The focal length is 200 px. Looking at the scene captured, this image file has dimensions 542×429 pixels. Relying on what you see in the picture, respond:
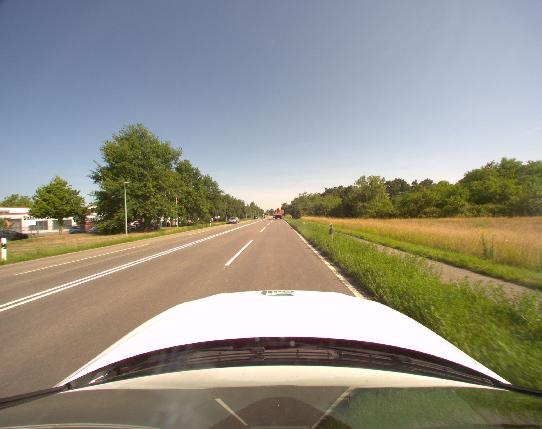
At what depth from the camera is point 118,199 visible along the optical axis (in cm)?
2692

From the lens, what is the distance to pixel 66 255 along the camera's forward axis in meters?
10.2

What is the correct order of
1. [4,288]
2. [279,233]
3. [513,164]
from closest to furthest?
[4,288] < [279,233] < [513,164]

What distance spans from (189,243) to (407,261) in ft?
33.5

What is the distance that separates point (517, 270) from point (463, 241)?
2623mm

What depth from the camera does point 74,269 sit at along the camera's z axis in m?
6.45

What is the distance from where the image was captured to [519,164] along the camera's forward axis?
3868 centimetres

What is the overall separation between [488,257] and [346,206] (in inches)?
1780

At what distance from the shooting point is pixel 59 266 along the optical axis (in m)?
7.04

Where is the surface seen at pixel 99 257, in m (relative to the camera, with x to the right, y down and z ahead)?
(-7.38, 1.85, 8.54)

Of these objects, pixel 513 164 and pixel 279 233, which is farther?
pixel 513 164

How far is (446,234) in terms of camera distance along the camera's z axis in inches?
307

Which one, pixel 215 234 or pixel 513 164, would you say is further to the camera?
pixel 513 164

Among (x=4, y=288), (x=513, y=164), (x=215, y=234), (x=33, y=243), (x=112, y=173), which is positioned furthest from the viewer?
(x=513, y=164)

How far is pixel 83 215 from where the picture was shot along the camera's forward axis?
25798 millimetres

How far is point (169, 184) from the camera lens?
32.0 m

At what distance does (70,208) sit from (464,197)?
54.6 metres

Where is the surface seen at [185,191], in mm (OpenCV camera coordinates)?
(-15309, -3600, 34753)

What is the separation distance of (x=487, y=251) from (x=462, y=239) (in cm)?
113

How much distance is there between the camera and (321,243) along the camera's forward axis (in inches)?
358

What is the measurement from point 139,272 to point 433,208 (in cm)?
4272

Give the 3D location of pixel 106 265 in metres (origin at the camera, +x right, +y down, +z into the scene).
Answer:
(-5.48, 1.68, 6.59)

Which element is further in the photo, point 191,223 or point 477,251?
point 191,223
